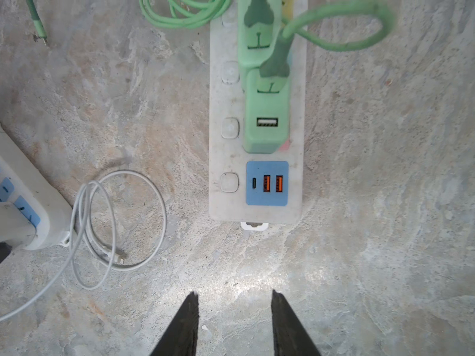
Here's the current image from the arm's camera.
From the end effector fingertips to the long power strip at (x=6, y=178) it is 0.29 metres.
